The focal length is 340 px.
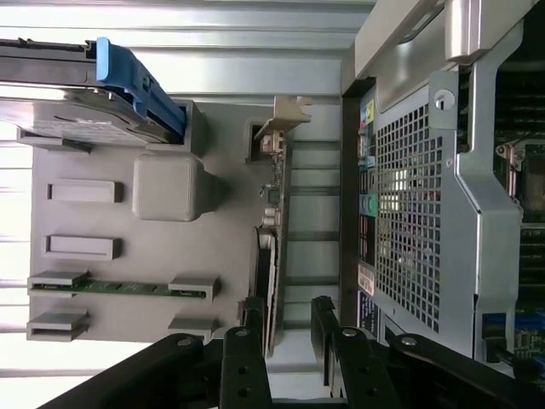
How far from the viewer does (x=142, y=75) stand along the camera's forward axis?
15.1 cm

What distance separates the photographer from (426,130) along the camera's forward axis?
16.8 cm

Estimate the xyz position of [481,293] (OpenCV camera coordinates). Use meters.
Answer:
(0.081, 0.033, 0.128)

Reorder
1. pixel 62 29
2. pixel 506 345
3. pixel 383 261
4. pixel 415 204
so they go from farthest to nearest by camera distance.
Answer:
pixel 62 29
pixel 383 261
pixel 415 204
pixel 506 345

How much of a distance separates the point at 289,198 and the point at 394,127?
0.11 m

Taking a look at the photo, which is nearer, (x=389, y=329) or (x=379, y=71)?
(x=379, y=71)

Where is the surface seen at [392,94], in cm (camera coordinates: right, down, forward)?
(8.0, -7.6, 22.0)

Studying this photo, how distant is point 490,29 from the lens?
12.8 cm

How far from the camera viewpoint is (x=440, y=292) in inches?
6.01

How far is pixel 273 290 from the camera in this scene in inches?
8.39

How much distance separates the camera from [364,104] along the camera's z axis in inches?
10.47

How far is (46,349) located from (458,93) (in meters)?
0.36

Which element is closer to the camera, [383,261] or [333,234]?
[383,261]

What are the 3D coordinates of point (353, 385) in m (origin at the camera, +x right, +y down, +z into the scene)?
(0.019, 0.041, 0.078)

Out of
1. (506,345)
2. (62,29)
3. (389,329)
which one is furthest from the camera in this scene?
(62,29)

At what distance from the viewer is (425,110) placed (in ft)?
0.55

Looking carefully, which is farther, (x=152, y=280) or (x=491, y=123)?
(x=152, y=280)

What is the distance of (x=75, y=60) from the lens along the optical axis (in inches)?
5.20

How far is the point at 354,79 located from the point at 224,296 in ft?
0.66

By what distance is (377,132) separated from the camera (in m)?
0.24

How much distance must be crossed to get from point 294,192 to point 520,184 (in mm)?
189

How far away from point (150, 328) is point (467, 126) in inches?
10.73

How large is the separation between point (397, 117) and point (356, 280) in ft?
0.46
